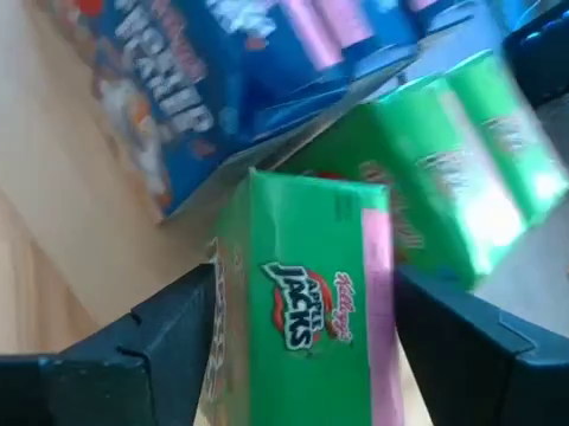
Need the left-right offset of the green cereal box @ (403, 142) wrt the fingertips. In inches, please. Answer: 1.3 inches to the right.
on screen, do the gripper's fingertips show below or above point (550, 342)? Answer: Above.
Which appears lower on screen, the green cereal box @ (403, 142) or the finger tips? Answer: The finger tips.
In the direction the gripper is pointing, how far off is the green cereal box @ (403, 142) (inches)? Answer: 1.1 inches.
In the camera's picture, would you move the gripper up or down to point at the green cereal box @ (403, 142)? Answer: Up.
